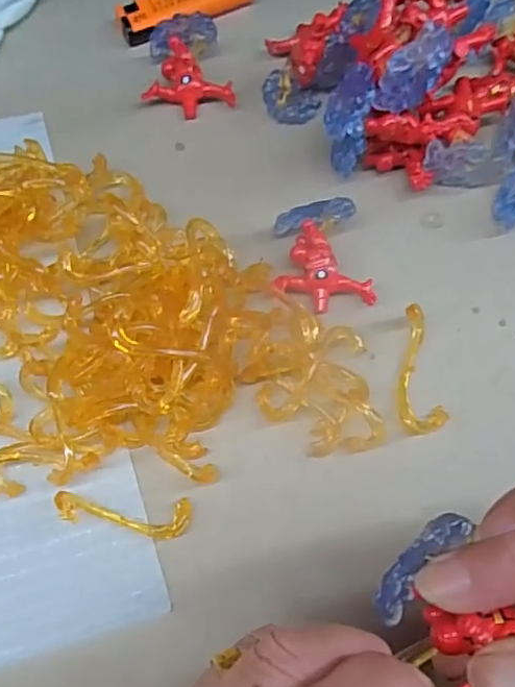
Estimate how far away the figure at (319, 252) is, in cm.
28.4
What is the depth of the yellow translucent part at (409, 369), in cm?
26.9
